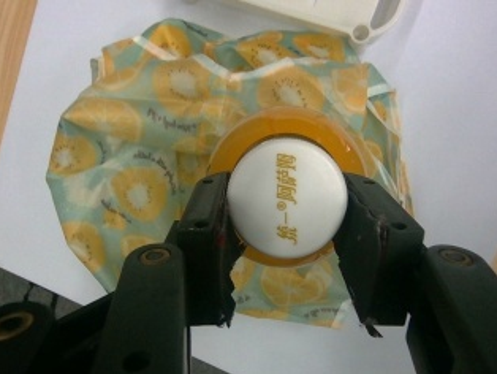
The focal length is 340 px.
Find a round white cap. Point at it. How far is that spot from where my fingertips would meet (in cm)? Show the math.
Where the fingertips would meet: pixel (284, 210), depth ~ 11.2 cm
Round white cap: pixel (287, 208), depth ~ 9.0 cm
Ahead = object depth - fingertip depth = 9.0 - 11.2 = -2.2 cm
Right of the fingertips ~ -0.1 cm
Down from the fingertips ~ -0.2 cm
Total distance = sqrt(ahead**2 + right**2 + down**2) = sqrt((-2.2)**2 + (-0.1)**2 + (-0.2)**2) = 2.2 cm
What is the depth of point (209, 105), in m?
0.25
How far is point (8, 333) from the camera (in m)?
0.06
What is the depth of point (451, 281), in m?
0.06
